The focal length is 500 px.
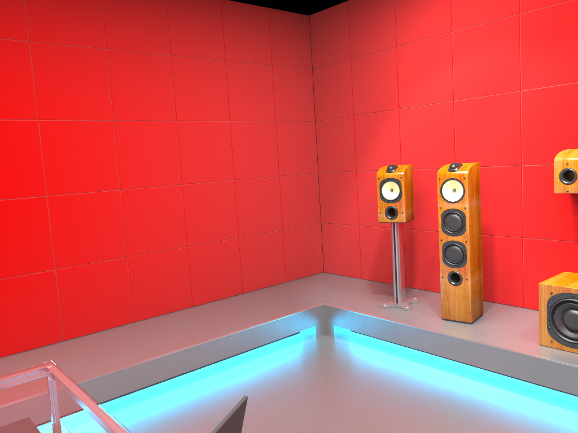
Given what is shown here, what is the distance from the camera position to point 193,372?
338 centimetres

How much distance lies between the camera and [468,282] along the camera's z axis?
322 centimetres

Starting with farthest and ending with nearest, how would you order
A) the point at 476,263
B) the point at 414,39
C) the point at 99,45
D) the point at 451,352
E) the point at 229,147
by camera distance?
the point at 229,147 → the point at 414,39 → the point at 99,45 → the point at 476,263 → the point at 451,352

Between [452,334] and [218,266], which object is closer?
[452,334]

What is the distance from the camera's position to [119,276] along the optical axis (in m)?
3.67

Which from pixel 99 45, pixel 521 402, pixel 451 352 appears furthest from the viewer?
pixel 99 45

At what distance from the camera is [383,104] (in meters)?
4.23

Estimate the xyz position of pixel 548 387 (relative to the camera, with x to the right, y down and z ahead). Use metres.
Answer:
(1.48, 0.98, 2.86)

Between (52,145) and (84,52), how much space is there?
686mm

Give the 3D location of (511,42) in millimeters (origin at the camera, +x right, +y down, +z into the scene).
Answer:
(1497, -1174, 3364)

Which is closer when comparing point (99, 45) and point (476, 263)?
point (476, 263)

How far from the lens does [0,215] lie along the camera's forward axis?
315 cm

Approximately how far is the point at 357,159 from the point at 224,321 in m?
1.89

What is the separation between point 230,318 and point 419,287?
1.60 meters

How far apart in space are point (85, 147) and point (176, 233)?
934 millimetres

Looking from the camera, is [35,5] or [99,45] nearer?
[35,5]

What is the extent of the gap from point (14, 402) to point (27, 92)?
233 cm

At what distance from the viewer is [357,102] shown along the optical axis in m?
4.44

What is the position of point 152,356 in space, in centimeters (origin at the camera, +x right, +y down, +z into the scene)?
(-83, 85, 305)

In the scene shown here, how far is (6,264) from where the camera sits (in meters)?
3.19

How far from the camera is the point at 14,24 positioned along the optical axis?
10.4 ft

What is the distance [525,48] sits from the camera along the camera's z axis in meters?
3.30

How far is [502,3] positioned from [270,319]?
2.70 m
